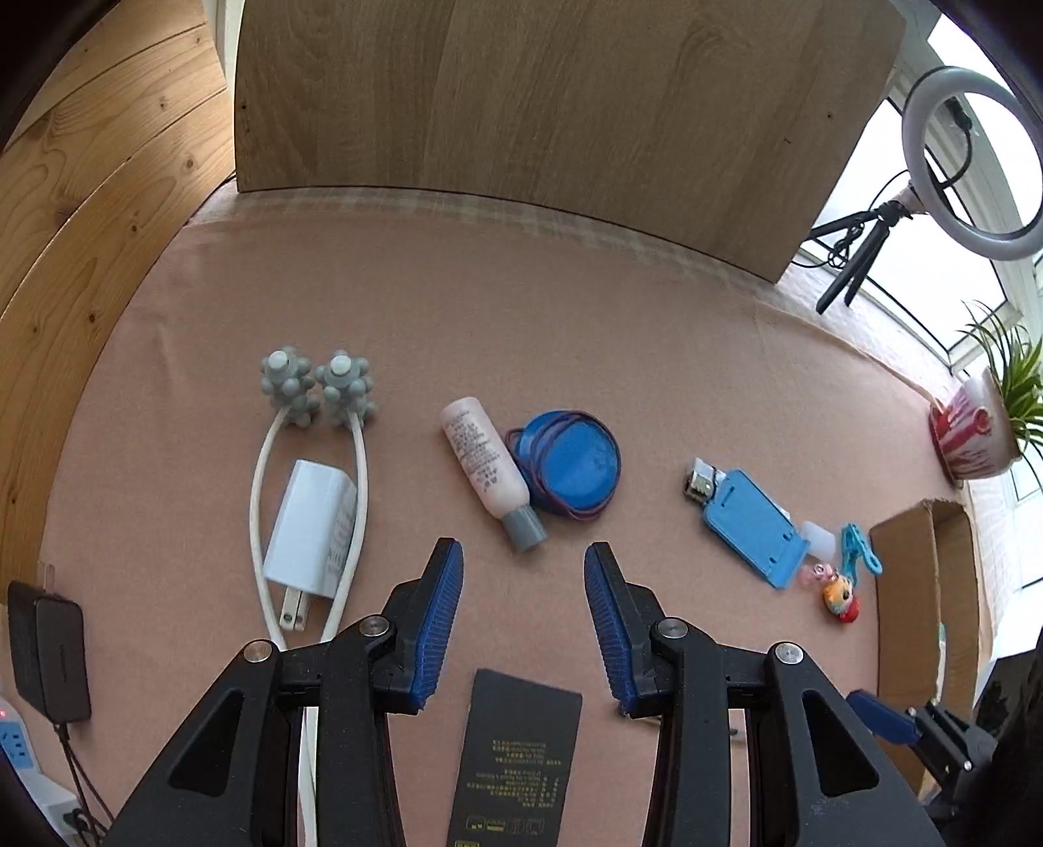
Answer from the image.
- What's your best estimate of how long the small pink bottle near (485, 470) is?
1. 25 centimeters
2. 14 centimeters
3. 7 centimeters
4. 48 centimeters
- 3
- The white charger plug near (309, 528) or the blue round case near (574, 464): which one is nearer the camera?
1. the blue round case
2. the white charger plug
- 2
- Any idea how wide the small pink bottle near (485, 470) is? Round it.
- 2 centimeters
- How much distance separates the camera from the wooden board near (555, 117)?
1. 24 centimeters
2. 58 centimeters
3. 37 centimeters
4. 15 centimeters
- 1
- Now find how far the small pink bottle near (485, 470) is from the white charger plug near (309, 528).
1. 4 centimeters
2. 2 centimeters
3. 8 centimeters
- 3
